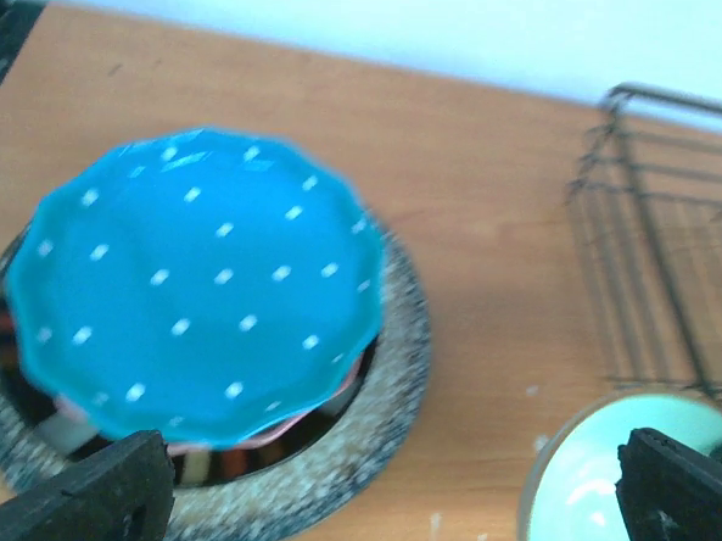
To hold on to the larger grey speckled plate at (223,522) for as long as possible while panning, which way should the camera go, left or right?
left
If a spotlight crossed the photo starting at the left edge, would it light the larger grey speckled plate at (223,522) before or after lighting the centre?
before
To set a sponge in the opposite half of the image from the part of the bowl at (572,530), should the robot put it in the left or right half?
left
